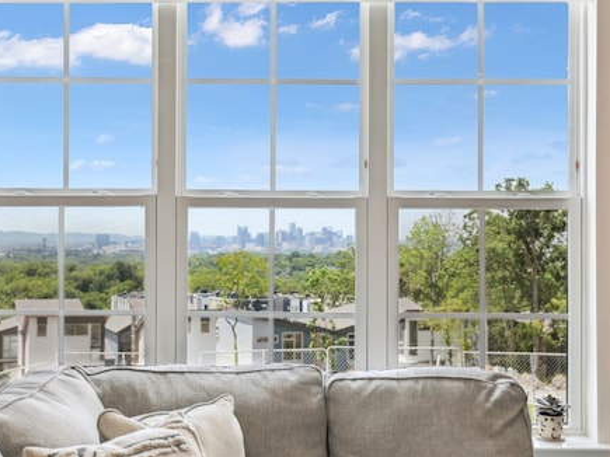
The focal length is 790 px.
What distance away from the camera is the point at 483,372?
8.03 ft

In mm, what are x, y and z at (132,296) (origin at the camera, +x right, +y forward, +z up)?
(-649, 2947, -256)

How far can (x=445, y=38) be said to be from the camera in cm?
296

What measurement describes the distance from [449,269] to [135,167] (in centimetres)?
124

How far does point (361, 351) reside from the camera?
295 centimetres

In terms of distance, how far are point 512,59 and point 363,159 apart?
67 cm

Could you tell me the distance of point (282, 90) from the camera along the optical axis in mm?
2950

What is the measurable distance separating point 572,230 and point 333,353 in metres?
1.01

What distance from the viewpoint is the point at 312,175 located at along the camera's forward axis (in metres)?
2.96

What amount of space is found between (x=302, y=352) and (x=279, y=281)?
0.28 meters

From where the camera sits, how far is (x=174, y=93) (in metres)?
2.92

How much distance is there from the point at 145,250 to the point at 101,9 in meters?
0.92

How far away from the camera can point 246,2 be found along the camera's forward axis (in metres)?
2.93

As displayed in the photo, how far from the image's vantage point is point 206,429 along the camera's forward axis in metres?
2.04

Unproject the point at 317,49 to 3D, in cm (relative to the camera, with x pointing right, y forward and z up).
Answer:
(5, 295, 67)

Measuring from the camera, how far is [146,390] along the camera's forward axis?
229cm

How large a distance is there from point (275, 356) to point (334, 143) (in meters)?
0.83

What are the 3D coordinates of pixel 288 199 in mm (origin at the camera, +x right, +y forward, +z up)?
(-63, 2939, 108)
